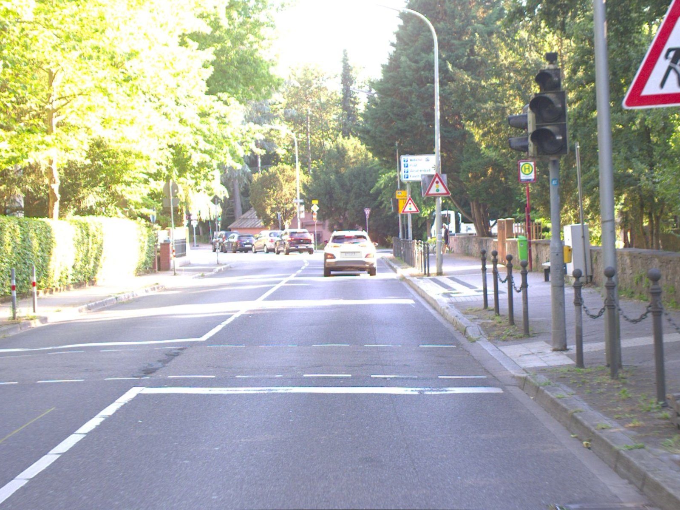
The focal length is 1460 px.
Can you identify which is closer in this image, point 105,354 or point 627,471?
point 627,471

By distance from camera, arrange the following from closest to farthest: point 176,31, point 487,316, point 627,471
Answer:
point 627,471
point 487,316
point 176,31

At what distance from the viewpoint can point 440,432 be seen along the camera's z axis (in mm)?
11336

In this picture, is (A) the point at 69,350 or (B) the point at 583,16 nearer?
(A) the point at 69,350

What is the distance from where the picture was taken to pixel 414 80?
73.1 metres

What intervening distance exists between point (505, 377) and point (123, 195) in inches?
1625

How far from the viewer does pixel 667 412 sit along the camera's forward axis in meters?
10.7

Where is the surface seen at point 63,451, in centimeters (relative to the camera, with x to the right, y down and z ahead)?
(-194, 137, 1024)

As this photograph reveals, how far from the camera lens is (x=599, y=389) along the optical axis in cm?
1308

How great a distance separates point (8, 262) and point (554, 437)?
891 inches

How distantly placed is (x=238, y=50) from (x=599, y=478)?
194 ft

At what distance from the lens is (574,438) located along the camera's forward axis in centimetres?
1107

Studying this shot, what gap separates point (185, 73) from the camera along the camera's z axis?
42.4 m

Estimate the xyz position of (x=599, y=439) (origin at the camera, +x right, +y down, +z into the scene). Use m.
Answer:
(1.85, 1.31, 10.39)

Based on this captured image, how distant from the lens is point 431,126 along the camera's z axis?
72.3 meters

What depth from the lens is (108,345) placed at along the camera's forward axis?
20.8 metres

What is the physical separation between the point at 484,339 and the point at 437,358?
2.47 meters

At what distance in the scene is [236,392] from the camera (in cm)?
1413

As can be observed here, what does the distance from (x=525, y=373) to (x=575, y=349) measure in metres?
1.51

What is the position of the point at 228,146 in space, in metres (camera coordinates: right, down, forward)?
(-4.95, -4.80, 65.00)

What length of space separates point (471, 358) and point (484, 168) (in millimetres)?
48909

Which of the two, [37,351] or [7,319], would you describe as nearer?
[37,351]

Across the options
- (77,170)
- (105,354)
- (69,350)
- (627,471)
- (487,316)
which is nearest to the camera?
(627,471)
